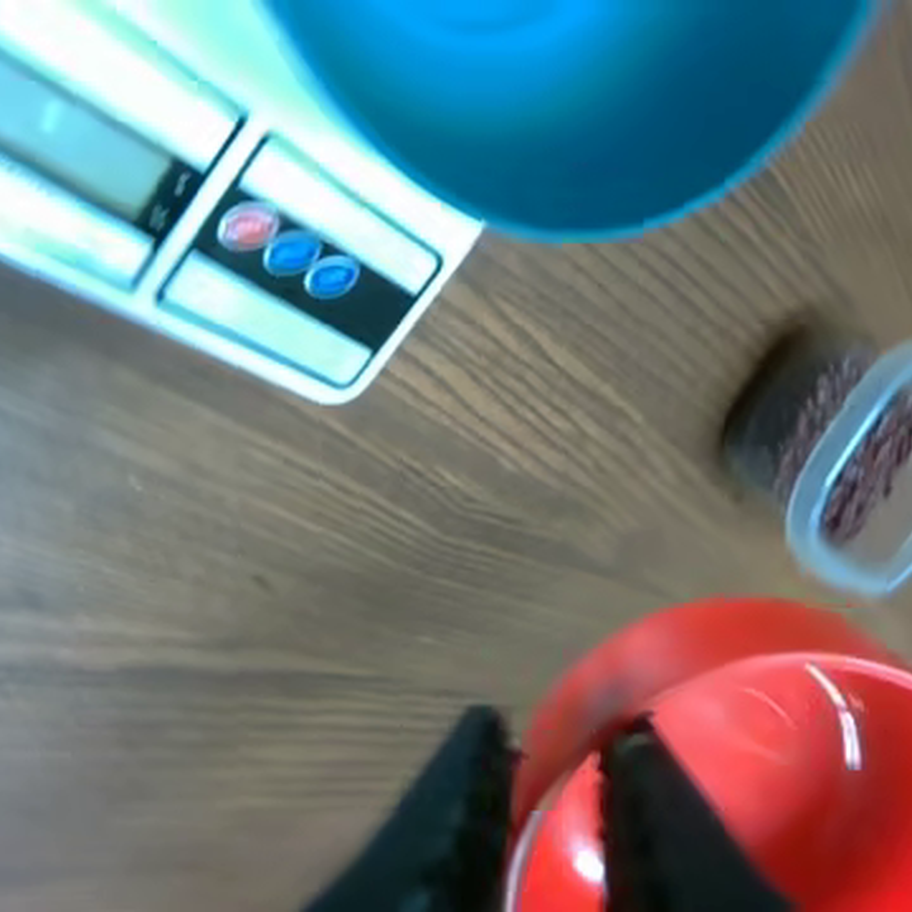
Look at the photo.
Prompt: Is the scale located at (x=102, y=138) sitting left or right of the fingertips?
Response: Left.

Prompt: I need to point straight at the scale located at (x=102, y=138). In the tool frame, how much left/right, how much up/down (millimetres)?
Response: Left by 110 millimetres, then up by 55 millimetres.

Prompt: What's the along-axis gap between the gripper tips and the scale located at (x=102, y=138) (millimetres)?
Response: 137 millimetres.

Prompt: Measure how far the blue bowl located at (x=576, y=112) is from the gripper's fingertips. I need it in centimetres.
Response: 18.1 centimetres.

